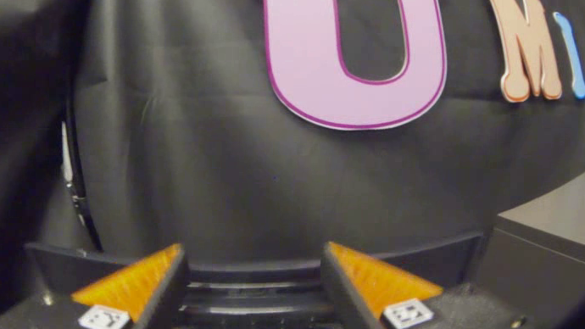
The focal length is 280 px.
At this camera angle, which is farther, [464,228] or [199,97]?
[464,228]

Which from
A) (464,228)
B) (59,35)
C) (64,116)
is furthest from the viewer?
(464,228)

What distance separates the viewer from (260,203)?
0.38 metres

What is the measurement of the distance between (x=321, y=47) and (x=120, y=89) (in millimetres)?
274

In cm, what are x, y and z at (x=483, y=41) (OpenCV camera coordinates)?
(33.1, -21.6, 33.7)

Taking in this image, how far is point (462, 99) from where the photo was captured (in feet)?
1.19

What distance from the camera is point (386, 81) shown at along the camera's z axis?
35.2cm

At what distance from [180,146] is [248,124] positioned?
10.0 centimetres

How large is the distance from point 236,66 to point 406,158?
282 mm

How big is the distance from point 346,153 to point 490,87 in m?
0.28

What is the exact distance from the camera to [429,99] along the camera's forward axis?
1.181 feet

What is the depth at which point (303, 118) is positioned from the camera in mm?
361

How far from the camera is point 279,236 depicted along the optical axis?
38.6cm

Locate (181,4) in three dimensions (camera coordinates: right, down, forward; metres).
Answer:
(-0.156, -0.261, 0.312)

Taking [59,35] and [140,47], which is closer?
[59,35]

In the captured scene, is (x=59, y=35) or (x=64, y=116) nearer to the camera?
(x=59, y=35)

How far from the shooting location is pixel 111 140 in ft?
0.95

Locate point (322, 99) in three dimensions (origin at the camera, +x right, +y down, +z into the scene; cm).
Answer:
(4.1, -9.7, 35.7)

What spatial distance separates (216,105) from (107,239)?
26.7 centimetres

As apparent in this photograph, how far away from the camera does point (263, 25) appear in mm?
334

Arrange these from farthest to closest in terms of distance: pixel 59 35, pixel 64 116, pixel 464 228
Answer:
1. pixel 464 228
2. pixel 64 116
3. pixel 59 35

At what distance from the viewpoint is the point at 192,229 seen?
371 mm

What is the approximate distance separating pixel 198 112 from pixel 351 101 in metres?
0.21
